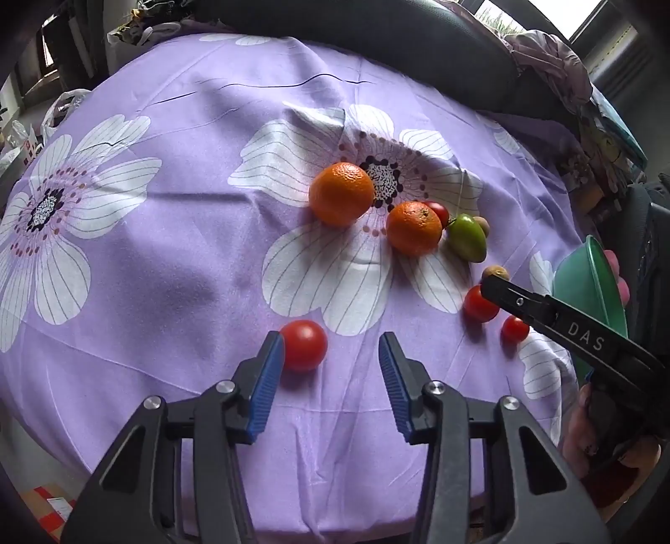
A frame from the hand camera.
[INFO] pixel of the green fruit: x=467, y=237
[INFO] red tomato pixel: x=302, y=345
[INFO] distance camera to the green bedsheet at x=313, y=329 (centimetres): No green bedsheet in this image
